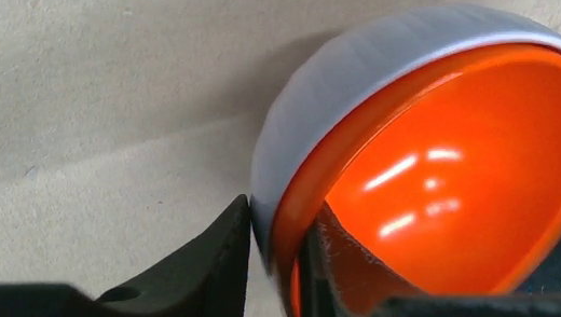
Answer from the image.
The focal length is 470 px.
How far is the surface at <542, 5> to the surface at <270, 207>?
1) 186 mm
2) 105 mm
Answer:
1
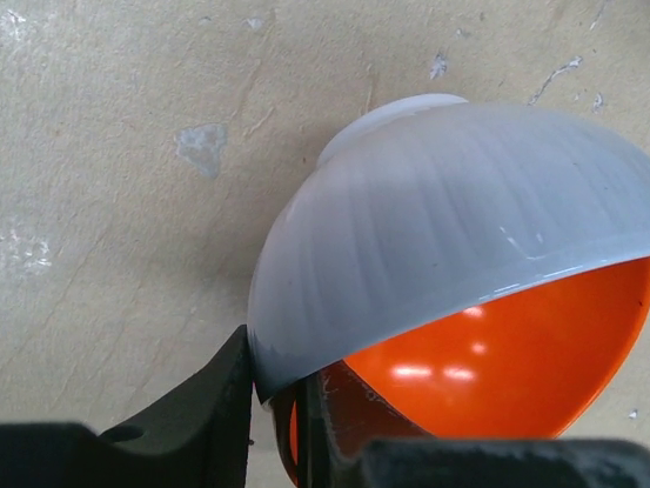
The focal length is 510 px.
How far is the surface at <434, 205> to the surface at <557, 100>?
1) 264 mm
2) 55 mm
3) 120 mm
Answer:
3
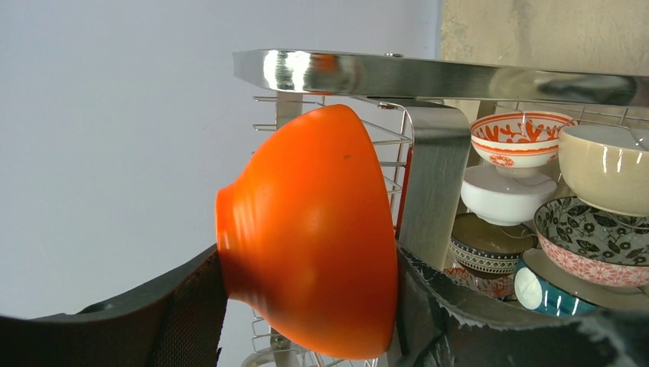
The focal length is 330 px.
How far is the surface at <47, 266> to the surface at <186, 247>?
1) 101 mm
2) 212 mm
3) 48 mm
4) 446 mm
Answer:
2
